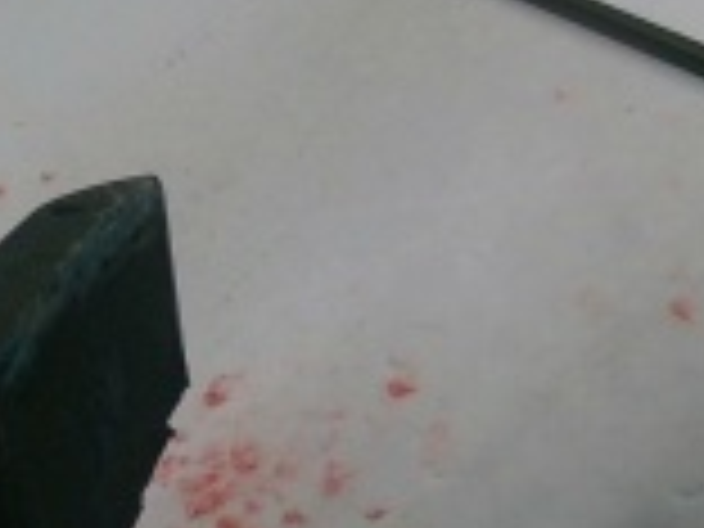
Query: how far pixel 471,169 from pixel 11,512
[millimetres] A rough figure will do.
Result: 117 mm
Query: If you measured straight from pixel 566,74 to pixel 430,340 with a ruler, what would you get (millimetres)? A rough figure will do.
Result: 61 mm
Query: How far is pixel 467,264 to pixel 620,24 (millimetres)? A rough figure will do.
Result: 57 mm
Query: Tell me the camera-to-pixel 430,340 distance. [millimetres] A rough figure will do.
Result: 159 mm
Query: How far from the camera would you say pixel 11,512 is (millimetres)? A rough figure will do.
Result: 78 mm
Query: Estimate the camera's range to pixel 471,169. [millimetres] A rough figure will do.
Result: 178 mm
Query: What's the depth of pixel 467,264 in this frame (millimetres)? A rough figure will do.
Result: 166 mm
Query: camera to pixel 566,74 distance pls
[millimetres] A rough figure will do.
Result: 184 mm
